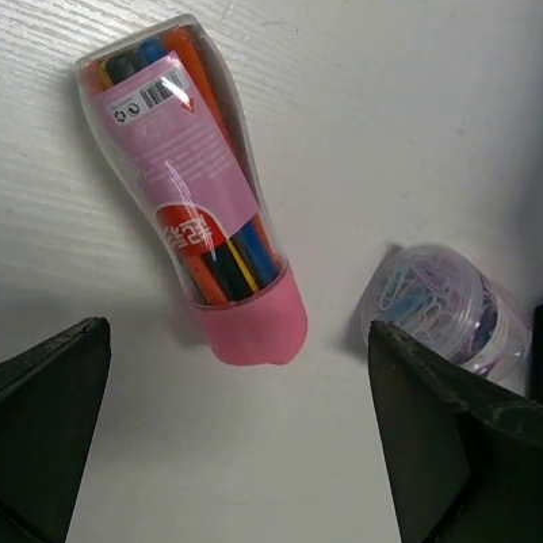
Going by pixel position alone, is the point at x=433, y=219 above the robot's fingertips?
Yes.
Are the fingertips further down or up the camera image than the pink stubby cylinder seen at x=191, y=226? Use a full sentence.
In the camera image, the fingertips appear further down.
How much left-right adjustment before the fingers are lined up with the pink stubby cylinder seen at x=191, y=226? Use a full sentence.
The horizontal offset in the image from the tool tip to the pink stubby cylinder seen at x=191, y=226 is 16 mm left.
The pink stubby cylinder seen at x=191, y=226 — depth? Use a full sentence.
Relative to the camera, the pink stubby cylinder seen at x=191, y=226 sits at a depth of 176 mm.
